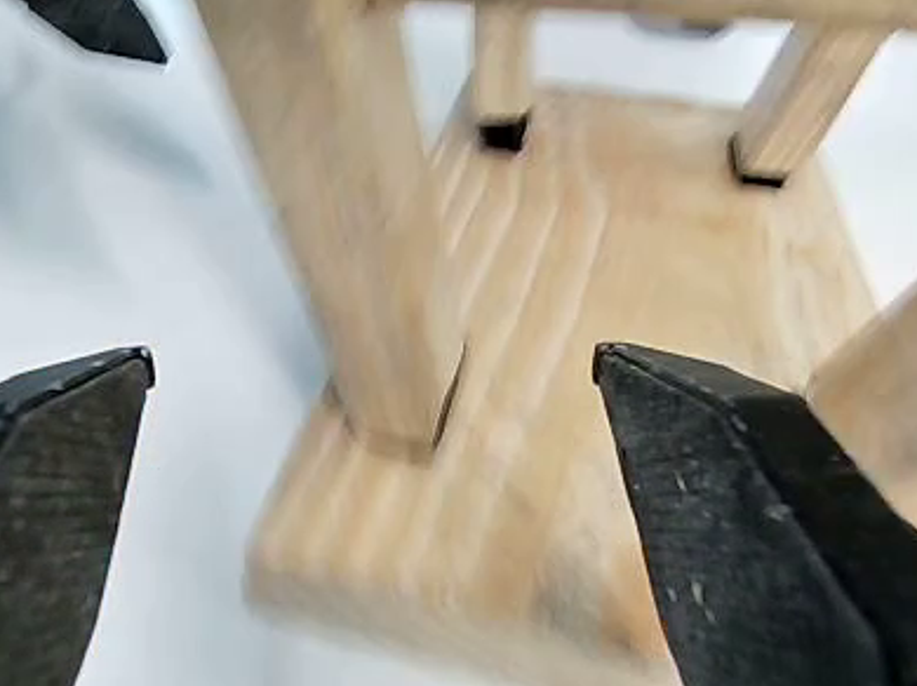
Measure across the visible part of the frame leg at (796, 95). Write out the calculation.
Actual size ≈ 2.6 cm
Opposite edges: (765, 75), (833, 118)
Apparent size = √((833 - 765)² + (118 - 75)²) = 80 px
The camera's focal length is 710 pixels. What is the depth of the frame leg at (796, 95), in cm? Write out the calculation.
Distance = focal length × actual size / apparent size = 710 × 2.6 / 80 = 23.1 cm
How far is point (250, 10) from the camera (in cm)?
8.9
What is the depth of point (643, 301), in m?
0.204
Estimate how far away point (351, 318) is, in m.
0.135
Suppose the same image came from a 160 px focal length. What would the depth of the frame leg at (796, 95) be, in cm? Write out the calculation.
Distance = focal length × actual size / apparent size = 160 × 2.6 / 80 = 5.2 cm
